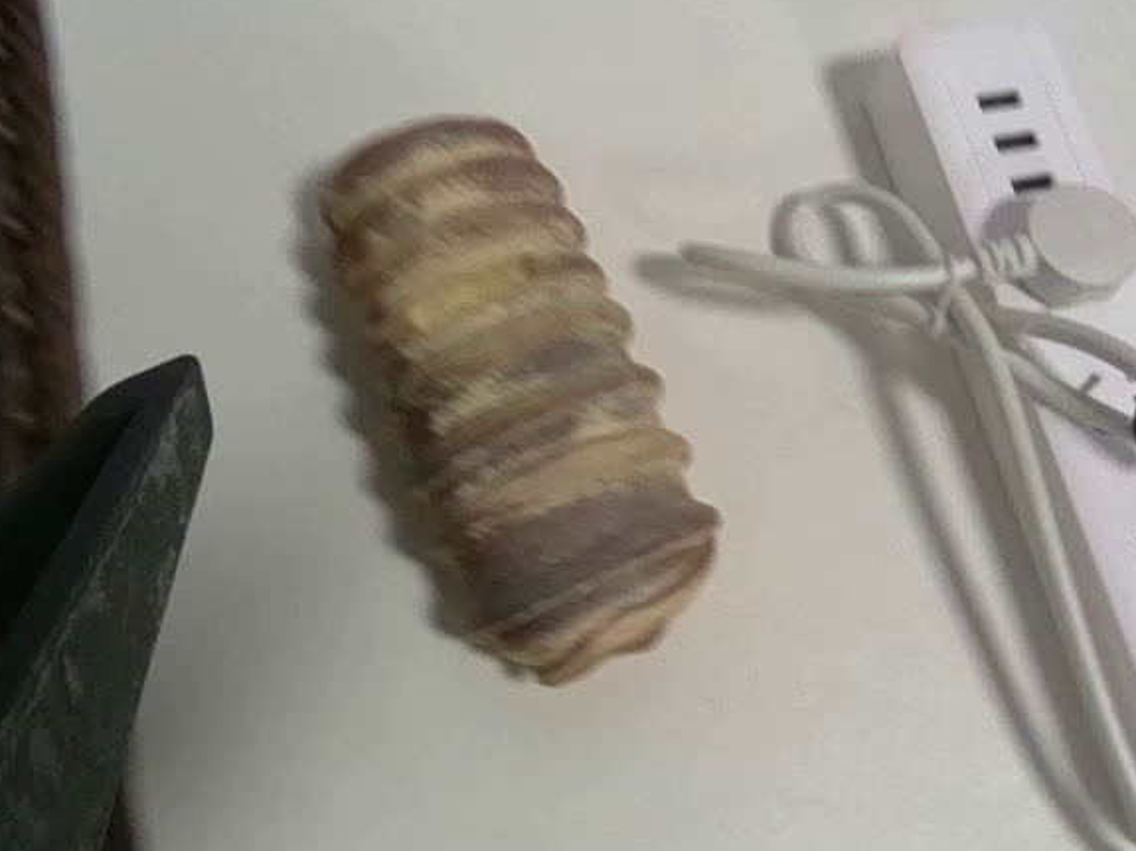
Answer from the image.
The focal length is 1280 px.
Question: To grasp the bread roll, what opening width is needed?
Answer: 0.079 m

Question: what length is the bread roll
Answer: 0.147 m

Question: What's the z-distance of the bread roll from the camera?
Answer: 0.313 m

